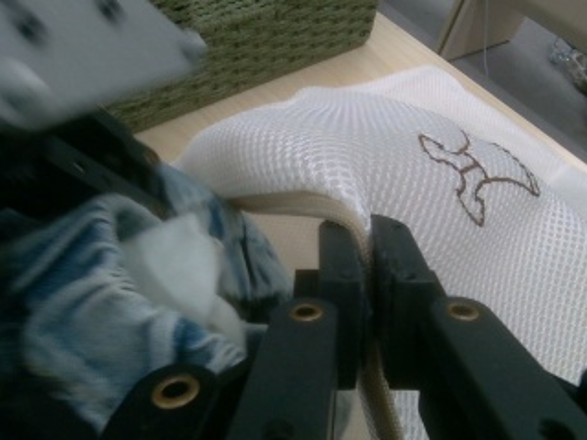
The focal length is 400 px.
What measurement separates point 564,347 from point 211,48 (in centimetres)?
32.1

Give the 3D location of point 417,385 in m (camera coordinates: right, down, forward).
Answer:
(0.024, 0.032, 0.076)

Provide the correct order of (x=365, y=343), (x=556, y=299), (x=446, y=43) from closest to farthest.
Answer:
(x=365, y=343) → (x=556, y=299) → (x=446, y=43)

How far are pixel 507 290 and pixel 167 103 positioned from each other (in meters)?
0.284

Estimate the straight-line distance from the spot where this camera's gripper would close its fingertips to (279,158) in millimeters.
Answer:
41

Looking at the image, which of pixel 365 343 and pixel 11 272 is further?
pixel 11 272

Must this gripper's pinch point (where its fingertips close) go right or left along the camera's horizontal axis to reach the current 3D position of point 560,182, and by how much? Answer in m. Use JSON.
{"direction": "right", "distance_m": 0.242}

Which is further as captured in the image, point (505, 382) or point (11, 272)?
point (11, 272)

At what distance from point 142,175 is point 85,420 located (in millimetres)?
78

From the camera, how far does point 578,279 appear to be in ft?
0.700

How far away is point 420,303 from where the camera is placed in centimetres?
7.5

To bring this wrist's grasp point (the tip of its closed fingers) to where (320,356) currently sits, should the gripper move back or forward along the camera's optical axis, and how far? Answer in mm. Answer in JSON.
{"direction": "back", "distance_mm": 52}

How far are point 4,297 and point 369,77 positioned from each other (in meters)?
0.385

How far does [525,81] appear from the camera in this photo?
183.4cm

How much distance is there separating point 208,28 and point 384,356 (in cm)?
29.9

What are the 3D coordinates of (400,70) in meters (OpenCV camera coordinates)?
(0.119, -0.166, 0.433)

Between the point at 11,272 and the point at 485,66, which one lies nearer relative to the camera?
the point at 11,272

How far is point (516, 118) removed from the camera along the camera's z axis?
1.375ft

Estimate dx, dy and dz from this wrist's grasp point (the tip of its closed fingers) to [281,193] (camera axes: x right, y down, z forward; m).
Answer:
(-0.021, -0.015, 0.021)

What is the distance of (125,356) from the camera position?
8.5 cm

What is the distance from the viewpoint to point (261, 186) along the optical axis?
0.141m

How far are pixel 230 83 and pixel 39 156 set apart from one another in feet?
0.869

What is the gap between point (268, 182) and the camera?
136 millimetres

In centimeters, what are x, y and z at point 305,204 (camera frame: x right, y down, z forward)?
(0.4, -0.5, 12.3)

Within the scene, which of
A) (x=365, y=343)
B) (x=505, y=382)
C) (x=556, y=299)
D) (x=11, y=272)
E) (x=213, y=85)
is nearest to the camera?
(x=505, y=382)

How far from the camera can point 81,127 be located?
13.7 cm

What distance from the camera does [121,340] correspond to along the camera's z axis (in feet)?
0.282
